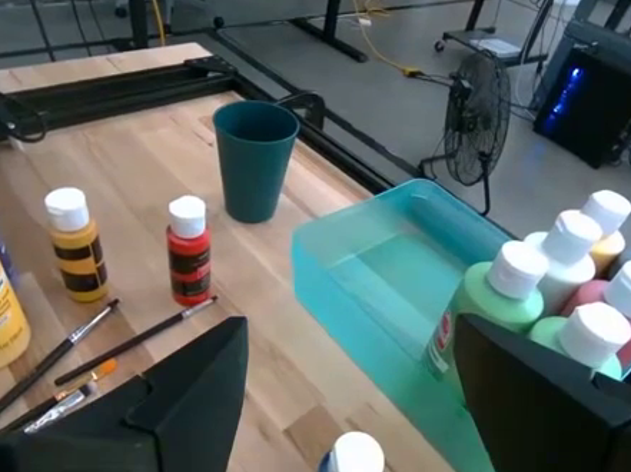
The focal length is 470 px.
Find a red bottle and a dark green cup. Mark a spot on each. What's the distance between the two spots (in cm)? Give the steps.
Red bottle: at (186, 230), depth ≈ 35.1 cm
Dark green cup: at (256, 125), depth ≈ 48.2 cm
Offset in the image plane ≈ 12.2 cm
Depth offset = 48.2 − 35.1 = 13.1 cm
Total distance = √(offset in the image plane² + depth offset²) = √(12.2² + 13.1²) = 17.9 cm
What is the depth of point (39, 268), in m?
0.411
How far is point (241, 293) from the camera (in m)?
0.425
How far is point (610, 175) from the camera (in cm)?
254.1
